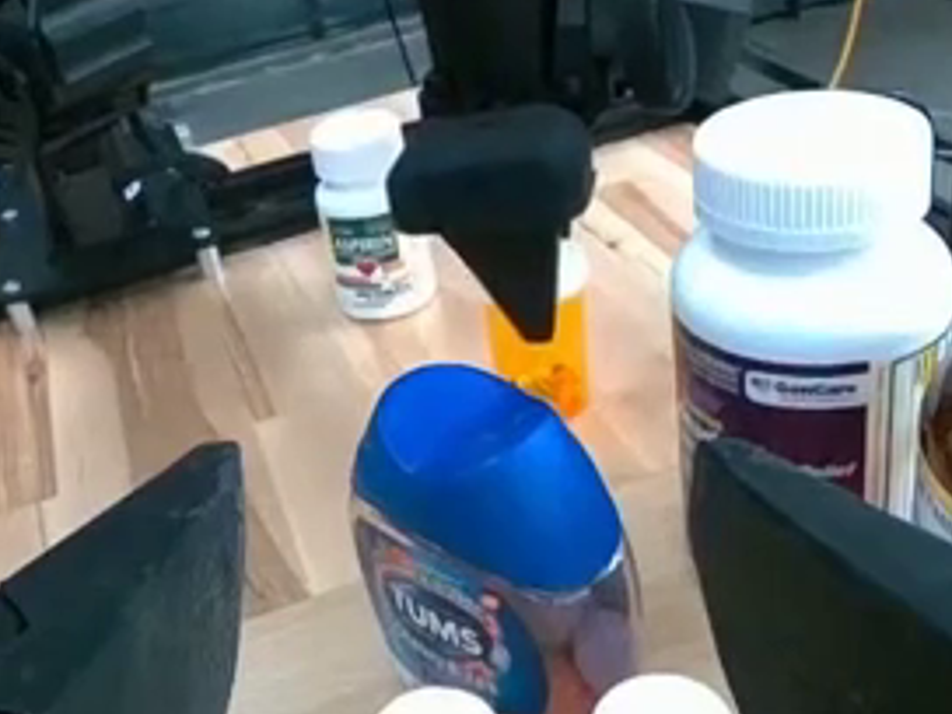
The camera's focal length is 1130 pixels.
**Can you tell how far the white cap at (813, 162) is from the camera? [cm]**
23.8cm

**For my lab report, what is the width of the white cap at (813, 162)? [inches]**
1.9in

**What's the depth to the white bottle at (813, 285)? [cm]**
24.2cm

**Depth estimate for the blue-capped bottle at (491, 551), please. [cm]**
23.2cm

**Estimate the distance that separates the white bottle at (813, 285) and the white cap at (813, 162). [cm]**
2.6cm

